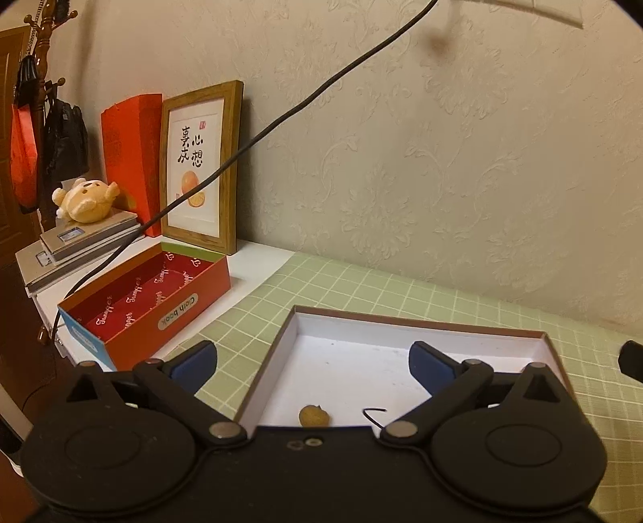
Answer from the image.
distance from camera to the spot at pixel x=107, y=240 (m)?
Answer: 0.588 meters
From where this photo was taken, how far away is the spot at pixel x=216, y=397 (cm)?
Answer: 28.5 centimeters
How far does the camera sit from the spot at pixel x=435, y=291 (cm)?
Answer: 44.7 centimeters
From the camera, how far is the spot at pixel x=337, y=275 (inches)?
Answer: 19.4 inches
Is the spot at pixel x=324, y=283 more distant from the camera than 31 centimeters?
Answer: Yes
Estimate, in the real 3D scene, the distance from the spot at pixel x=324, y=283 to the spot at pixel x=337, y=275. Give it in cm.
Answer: 3.2 centimeters
